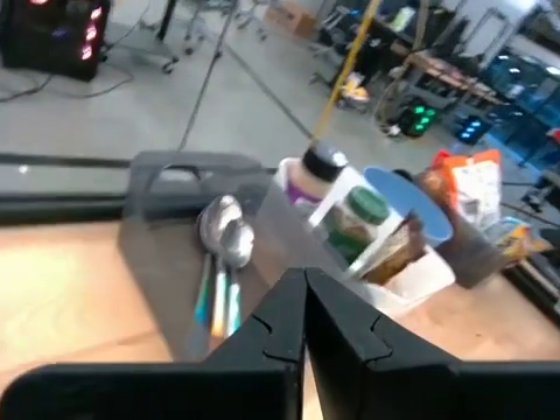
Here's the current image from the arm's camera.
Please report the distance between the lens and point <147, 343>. 26.7 cm
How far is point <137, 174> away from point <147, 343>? 12.8 cm
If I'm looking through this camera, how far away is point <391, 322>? 7.1 cm
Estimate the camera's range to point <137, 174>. 29.3 cm
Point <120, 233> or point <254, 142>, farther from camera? point <254, 142>
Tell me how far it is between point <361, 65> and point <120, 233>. 500.6 cm
